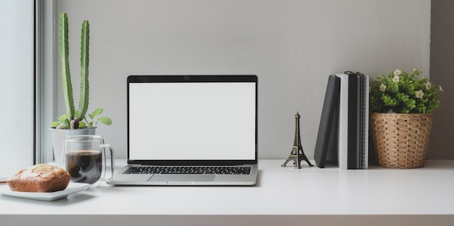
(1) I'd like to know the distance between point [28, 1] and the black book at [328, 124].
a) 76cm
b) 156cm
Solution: a) 76cm
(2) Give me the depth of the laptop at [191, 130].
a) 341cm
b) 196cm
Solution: b) 196cm
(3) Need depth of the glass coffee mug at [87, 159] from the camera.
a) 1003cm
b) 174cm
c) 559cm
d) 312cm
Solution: b) 174cm
